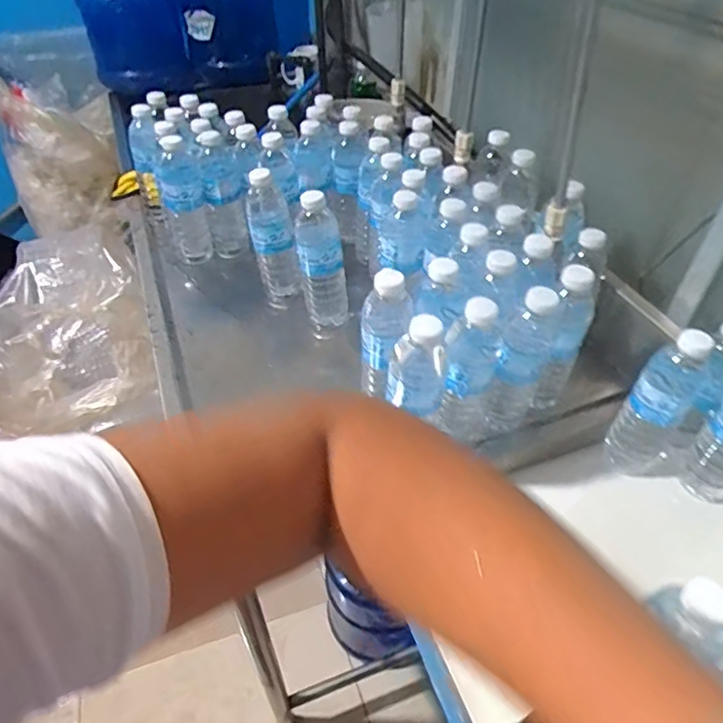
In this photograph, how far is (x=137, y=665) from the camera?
1.238 m

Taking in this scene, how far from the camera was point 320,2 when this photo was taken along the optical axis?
1.211 m

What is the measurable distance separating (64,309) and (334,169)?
69.5 centimetres

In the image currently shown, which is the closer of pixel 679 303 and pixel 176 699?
pixel 679 303

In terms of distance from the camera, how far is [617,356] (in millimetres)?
758

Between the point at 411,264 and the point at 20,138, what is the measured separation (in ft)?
4.470

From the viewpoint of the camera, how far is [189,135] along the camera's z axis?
2.821 ft

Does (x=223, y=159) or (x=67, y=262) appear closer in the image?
(x=223, y=159)

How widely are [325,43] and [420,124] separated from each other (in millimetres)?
640

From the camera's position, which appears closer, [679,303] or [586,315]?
[586,315]

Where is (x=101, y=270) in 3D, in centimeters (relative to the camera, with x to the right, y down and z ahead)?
(-56.0, -19.6, 117.9)

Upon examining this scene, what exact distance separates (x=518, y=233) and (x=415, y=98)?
475mm

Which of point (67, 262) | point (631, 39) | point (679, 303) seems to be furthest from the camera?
point (67, 262)

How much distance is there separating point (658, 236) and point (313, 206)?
459mm

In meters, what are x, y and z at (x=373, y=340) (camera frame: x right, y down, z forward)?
(0.013, -0.022, 0.592)

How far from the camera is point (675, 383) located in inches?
23.06

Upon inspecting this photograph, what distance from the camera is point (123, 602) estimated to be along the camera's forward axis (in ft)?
0.547

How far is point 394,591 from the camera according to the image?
0.674 feet

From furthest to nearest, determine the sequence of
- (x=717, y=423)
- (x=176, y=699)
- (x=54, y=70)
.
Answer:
1. (x=54, y=70)
2. (x=176, y=699)
3. (x=717, y=423)

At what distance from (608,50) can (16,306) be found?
1214mm

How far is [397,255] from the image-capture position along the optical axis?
28.91 inches

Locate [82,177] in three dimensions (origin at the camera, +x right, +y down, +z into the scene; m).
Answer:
(-0.782, -0.515, 1.531)

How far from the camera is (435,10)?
1108 millimetres
